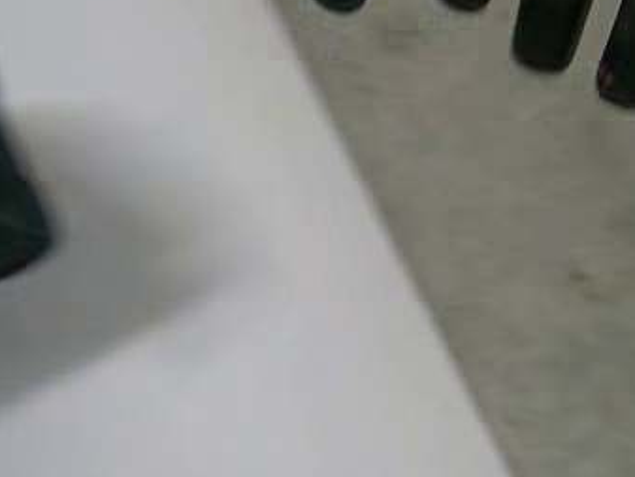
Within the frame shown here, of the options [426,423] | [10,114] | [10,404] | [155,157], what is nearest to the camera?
[10,404]

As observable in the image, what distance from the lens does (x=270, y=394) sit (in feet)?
1.01

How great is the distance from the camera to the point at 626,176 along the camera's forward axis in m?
0.48

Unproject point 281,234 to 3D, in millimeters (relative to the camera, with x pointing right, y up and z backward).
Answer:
(-19, 2, -390)

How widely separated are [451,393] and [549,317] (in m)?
0.09

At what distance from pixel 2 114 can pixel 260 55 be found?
250mm

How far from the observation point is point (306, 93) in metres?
0.52

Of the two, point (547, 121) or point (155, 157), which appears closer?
point (155, 157)

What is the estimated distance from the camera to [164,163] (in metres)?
0.32

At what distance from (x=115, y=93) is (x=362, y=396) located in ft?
0.64

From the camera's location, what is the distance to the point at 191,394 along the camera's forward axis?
10.34 inches

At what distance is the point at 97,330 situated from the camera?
0.777ft

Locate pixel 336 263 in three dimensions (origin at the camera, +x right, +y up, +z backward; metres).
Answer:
(0.011, -0.015, -0.437)

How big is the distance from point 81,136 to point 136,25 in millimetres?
96

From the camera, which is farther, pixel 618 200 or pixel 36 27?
pixel 618 200

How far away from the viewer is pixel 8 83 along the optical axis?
254mm

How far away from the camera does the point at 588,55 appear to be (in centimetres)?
47.4

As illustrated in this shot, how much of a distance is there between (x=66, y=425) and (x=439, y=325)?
0.37m

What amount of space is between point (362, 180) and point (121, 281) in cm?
30.3

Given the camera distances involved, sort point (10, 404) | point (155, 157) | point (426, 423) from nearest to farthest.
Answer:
point (10, 404), point (155, 157), point (426, 423)

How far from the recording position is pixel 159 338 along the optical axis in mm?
262

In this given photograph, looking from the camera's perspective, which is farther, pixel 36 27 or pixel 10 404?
pixel 36 27

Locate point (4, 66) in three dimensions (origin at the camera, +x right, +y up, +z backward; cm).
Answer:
(-10.7, 5.9, -25.6)
